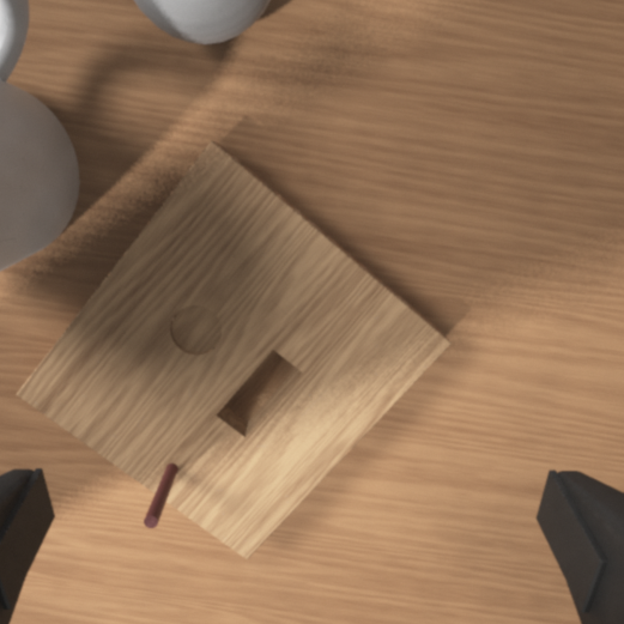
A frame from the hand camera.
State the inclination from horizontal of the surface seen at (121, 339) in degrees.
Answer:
0 deg
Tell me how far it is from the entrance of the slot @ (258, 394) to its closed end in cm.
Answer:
1.5 cm
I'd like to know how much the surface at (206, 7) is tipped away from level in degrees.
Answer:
50 deg
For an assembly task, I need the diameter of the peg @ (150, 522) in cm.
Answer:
0.6 cm
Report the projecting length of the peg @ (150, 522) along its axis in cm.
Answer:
3.9 cm
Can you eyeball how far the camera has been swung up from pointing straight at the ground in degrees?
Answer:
15 deg
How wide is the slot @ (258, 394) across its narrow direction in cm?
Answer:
1.7 cm
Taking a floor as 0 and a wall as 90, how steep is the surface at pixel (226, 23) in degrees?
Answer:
70 deg
